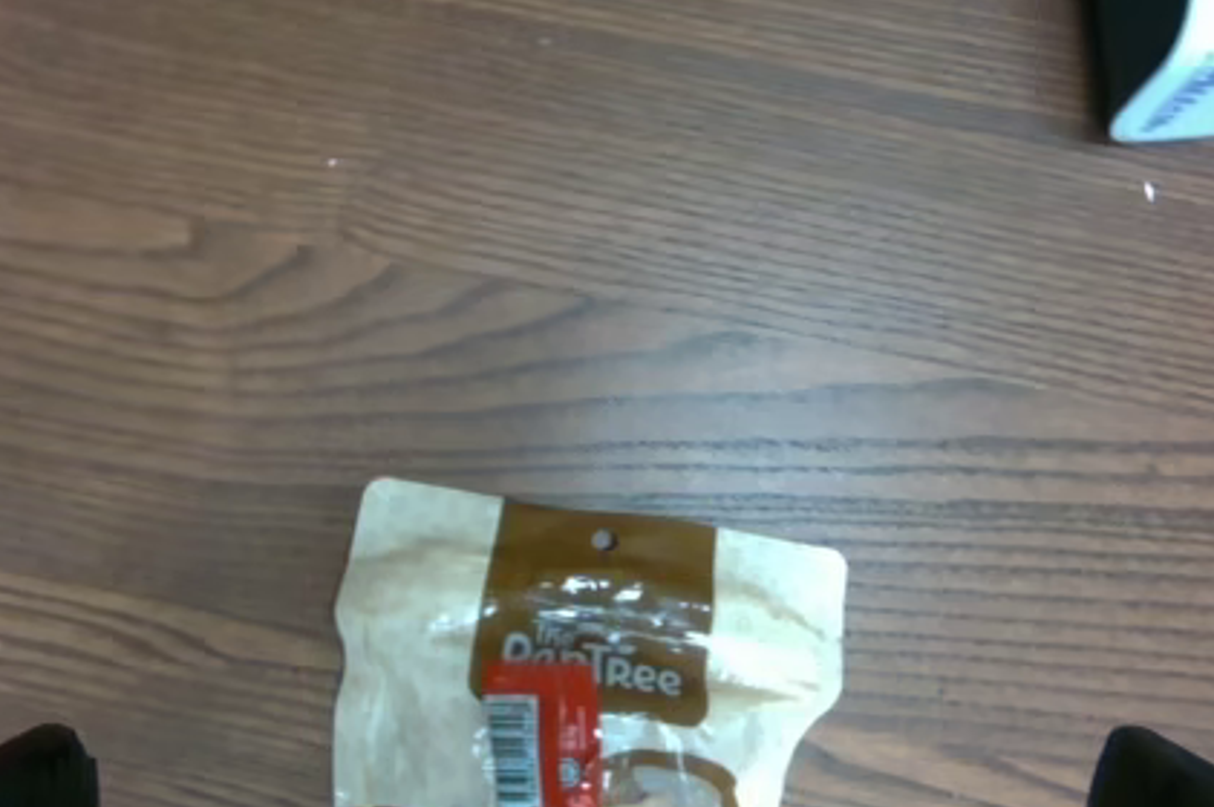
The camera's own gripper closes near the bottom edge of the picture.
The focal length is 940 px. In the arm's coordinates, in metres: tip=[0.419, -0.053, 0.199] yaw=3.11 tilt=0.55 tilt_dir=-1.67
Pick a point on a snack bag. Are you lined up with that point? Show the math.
Snack bag: at (693, 606)
Spot straight below the gripper: (545, 617)
Error right in the image ≈ 0.045 m
Error up in the image ≈ 0.003 m
Image right, in the arm's axes = (cos(yaw), sin(yaw)) = (cos(3.11), sin(3.11)) = (-1.000, 0.032)
Image up, in the arm's axes = (-sin(yaw), cos(yaw)) = (-0.032, -1.000)
Move = error right × image right + error up × image up = 0.045 × (-1.000, 0.032) + 0.003 × (-0.032, -1.000) = (-0.045, -0.002) m
Goal = tip + move = (0.419, -0.053) + (-0.045, -0.002) = (0.374, -0.055) m
Length of the move = √((-0.045)² + (-0.002)²) = 0.045 m
Lined up (within 0.02 m)? 0.045 ≥ 0.02, so no
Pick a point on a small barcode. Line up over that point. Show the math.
Small barcode: at (511, 710)
Spot straight below the gripper: (545, 617)
Error right in the image ≈ -0.009 m
Error up in the image ≈ -0.024 m
Image right, in the arm's axes = (cos(yaw), sin(yaw)) = (cos(3.11), sin(3.11)) = (-1.000, 0.032)
Image up, in the arm's axes = (-sin(yaw), cos(yaw)) = (-0.032, -1.000)
Move = error right × image right + error up × image up = -0.009 × (-1.000, 0.032) + (-0.024) × (-0.032, -1.000) = (0.010, 0.024) m
Goal = tip + move = (0.419, -0.053) + (0.010, 0.024) = (0.429, -0.029) m
Length of the move = √(0.010² + 0.024²) = 0.026 m
Lined up before moving (within 0.02 m)? 0.026 ≥ 0.02, so no
